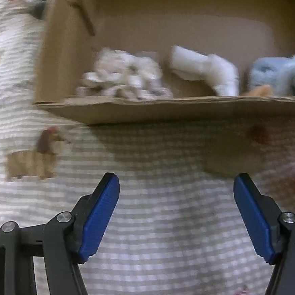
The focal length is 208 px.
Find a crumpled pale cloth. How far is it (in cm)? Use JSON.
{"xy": [124, 76], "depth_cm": 14.4}
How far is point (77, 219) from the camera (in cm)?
7.3
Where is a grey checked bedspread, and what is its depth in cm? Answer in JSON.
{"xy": [162, 228], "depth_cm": 13.3}
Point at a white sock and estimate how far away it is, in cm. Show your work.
Location: (209, 66)
Edge pixels: (170, 53), (239, 86)
Span in the image = √((239 − 170)² + (86 − 53)²) = 76 px
Physical span ≈ 7.0 cm
Depth = focal length × physical span / span in the image = 208 × 7.0 / 76 = 19.2 cm
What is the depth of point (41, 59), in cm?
8.8
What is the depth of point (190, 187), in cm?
15.4
